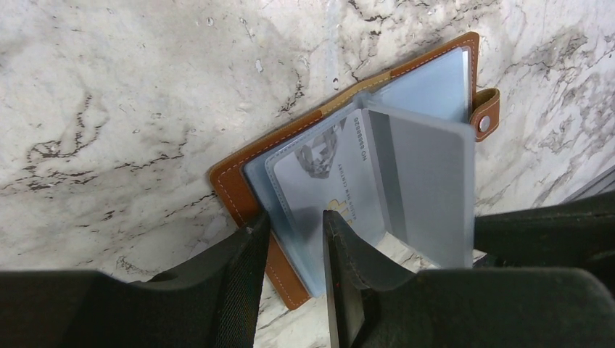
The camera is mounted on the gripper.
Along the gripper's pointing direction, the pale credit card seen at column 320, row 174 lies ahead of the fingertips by 14 millimeters.
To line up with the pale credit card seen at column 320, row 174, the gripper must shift right.
